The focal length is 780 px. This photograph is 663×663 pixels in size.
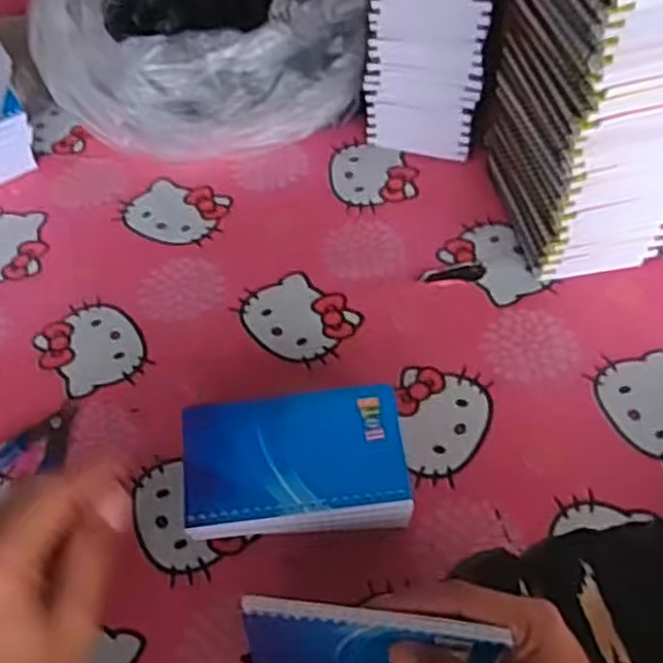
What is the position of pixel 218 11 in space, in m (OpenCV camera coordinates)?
(-0.098, -0.275, 0.671)

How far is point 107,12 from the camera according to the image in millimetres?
734

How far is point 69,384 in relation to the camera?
0.565m

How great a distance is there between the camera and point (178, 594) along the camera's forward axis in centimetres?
46.8

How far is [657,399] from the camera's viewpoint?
1.765 feet

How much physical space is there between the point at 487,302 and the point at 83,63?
1.379 ft

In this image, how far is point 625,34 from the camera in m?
0.442

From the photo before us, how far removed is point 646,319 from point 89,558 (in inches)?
16.71

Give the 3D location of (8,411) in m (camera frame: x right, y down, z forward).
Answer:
(-0.233, 0.058, 0.551)

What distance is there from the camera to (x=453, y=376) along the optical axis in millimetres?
558

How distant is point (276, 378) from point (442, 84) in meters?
0.273

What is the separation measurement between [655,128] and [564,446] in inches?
8.39

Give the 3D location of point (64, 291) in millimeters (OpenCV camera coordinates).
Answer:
(-216, -32, 619)

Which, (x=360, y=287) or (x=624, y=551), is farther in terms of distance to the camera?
(x=360, y=287)

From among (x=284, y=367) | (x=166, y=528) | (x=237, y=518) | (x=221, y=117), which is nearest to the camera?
(x=237, y=518)

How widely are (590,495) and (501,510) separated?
5.8 centimetres

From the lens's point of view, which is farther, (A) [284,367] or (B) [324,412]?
(A) [284,367]

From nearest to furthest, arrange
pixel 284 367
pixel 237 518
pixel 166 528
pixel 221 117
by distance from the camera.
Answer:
pixel 237 518 → pixel 166 528 → pixel 284 367 → pixel 221 117

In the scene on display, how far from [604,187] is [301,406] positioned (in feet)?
0.839

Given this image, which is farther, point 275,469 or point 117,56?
point 117,56

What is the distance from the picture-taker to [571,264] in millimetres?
591

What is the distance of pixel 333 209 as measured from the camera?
65.8 cm

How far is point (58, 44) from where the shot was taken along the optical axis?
2.314 feet
